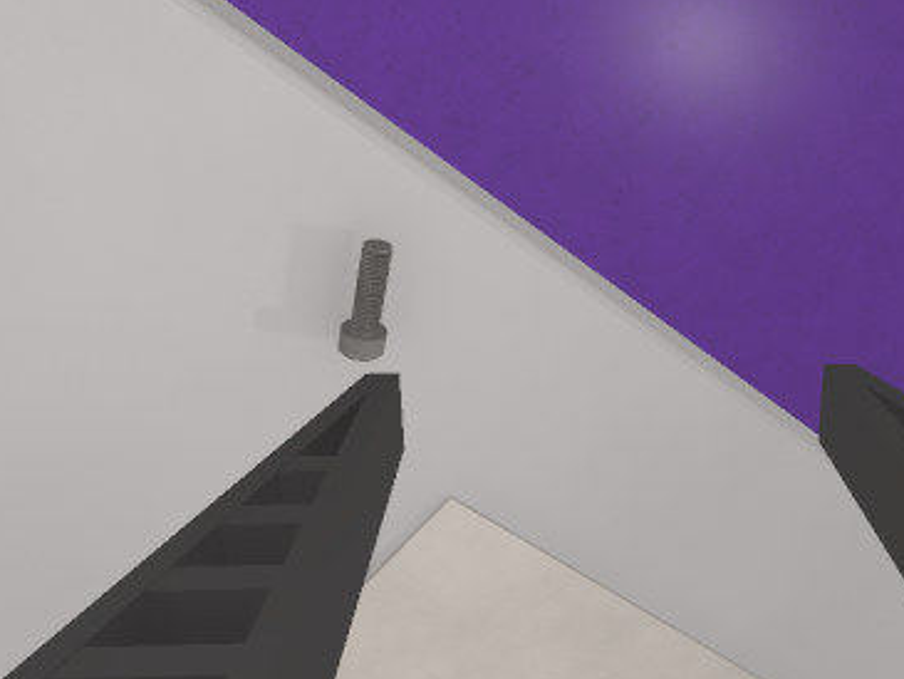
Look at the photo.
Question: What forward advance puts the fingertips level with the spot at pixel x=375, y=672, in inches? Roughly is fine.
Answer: 2 inches

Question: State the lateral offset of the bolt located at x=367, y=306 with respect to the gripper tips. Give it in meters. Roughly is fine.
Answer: 0.05 meters left

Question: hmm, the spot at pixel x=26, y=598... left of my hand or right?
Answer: left

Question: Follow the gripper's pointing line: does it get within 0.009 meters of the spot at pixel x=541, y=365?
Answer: no

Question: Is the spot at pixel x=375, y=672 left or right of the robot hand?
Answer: left

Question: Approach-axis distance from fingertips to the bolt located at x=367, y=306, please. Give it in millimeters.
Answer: 36 millimeters

